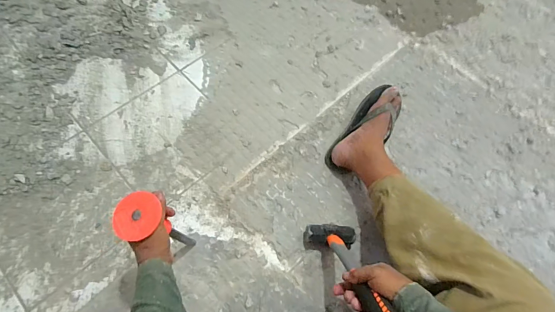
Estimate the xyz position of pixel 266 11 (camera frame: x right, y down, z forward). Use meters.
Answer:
(-0.039, -0.455, 1.036)

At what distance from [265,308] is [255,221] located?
0.185 m

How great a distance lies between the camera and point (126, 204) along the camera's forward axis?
18.71 inches

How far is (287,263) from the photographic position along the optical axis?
27.24 inches

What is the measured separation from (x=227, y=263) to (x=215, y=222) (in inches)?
3.74

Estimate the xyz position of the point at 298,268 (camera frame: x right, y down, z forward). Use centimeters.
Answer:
(4.3, 24.7, 69.3)

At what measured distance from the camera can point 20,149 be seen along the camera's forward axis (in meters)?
0.727

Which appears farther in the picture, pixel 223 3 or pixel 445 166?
pixel 223 3

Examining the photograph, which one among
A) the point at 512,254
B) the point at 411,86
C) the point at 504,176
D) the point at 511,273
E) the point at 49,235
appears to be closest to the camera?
the point at 511,273

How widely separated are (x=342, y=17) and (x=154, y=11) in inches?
23.22

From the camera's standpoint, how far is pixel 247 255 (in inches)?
27.01

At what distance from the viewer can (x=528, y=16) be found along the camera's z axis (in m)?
1.148

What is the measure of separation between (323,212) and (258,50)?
52.0cm

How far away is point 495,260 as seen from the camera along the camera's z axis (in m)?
0.488

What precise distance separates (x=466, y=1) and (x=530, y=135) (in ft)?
1.670

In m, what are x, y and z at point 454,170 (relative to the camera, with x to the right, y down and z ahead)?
(0.445, 0.040, 0.848)

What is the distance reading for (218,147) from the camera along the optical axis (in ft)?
2.618

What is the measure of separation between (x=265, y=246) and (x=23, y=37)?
36.27 inches

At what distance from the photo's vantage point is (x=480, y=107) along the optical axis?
37.53 inches

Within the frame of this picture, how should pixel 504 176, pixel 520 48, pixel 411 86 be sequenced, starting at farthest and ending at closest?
pixel 520 48 > pixel 411 86 > pixel 504 176

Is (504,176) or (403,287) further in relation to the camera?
(504,176)

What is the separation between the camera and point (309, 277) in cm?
68.8

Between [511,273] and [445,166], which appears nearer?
[511,273]
